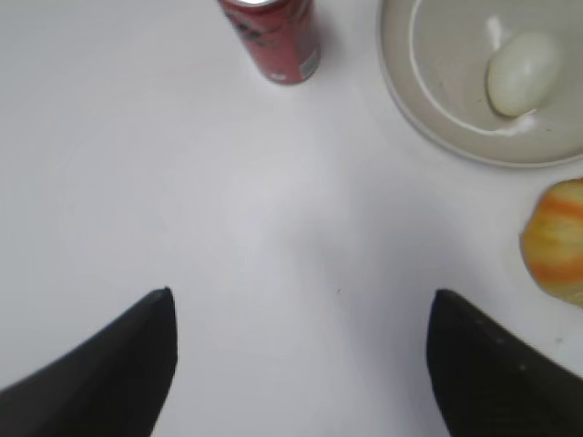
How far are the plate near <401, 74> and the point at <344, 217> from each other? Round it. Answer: About 12 cm
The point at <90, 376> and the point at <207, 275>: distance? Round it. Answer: About 30 cm
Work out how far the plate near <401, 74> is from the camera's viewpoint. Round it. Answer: About 34 cm
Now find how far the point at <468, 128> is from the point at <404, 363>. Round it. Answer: About 19 cm
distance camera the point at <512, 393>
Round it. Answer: About 8 cm
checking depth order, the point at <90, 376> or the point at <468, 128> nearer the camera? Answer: The point at <90, 376>
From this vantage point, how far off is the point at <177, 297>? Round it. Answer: About 37 cm
